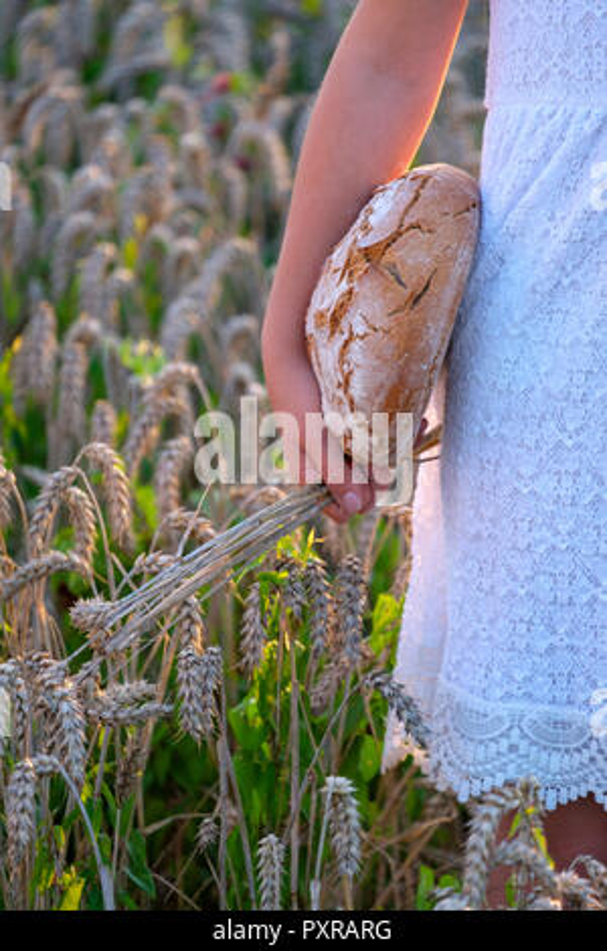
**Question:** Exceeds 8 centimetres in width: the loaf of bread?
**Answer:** Yes.

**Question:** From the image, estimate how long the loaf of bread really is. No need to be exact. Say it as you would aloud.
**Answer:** Twenty-five centimetres.

